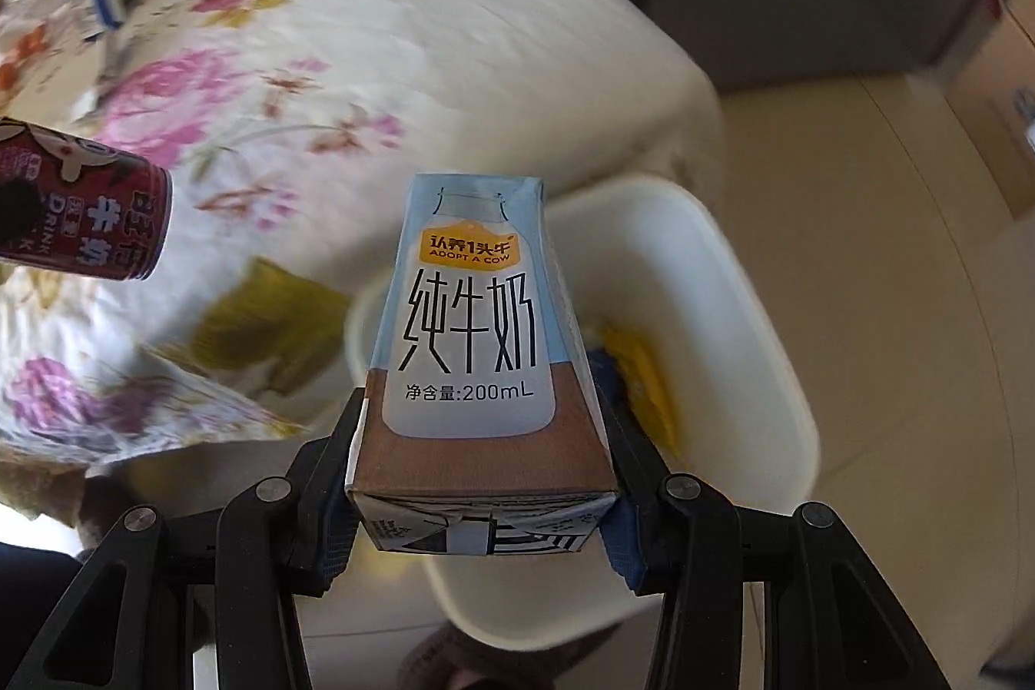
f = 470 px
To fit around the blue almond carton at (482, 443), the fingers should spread 0.045 metres.
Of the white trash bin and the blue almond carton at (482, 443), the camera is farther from the white trash bin.
